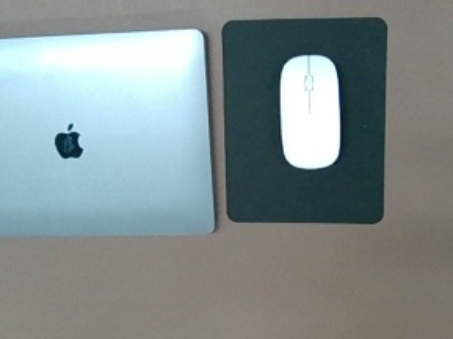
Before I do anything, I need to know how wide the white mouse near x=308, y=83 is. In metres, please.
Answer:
approx. 0.057 m
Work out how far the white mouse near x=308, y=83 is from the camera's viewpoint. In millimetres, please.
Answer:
approx. 594 mm
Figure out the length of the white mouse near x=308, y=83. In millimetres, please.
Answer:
approx. 111 mm
